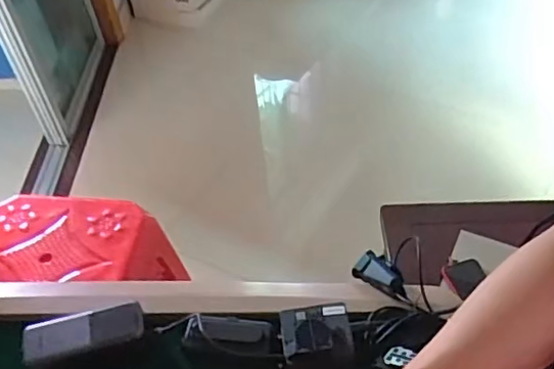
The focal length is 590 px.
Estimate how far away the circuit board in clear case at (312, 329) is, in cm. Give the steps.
Opposite edges: (280, 333), (352, 333)
Real size ~ 8.3 cm
Size in pixels = 352 - 280 = 72 px
Distance = focal length * real size / size in pixels = 590 * 8.3 / 72 = 68.0 cm
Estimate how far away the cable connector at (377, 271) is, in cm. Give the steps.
Opposite edges: (352, 267), (404, 293)
Real size ~ 7.2 cm
Size in pixels = sqrt((404 - 352)**2 + (293 - 267)**2) = 58 px
Distance = focal length * real size / size in pixels = 590 * 7.2 / 58 = 73.2 cm
